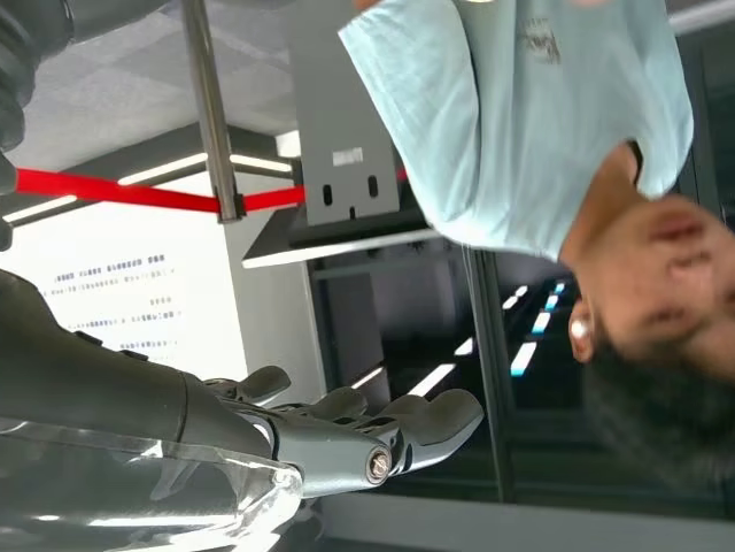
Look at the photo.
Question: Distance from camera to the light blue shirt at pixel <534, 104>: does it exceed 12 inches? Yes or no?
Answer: Yes

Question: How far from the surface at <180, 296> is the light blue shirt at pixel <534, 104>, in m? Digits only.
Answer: 2.324

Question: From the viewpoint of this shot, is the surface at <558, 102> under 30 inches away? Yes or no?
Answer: Yes

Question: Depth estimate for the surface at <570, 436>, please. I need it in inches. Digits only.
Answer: 114.6

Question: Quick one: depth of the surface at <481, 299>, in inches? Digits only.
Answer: 112.3

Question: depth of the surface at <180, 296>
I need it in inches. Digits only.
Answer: 98.6

